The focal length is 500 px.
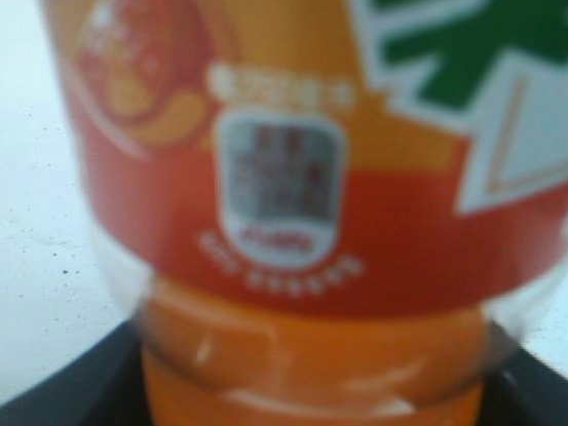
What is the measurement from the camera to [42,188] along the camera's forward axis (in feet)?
0.81

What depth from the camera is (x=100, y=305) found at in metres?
0.19

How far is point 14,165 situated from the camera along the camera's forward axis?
26.2cm

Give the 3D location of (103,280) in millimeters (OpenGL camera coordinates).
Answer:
(-70, -26, -201)

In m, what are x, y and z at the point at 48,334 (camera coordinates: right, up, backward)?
(-0.082, -0.042, -0.182)

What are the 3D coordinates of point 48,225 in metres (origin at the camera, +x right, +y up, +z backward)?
(-0.103, -0.005, -0.226)

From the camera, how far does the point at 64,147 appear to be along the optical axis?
0.28 meters

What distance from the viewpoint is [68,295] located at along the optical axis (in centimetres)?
19.6

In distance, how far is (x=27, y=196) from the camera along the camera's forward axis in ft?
0.80

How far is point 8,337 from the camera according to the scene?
0.594ft

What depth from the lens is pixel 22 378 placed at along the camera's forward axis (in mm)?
169

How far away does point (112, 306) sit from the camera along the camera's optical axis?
0.627 feet
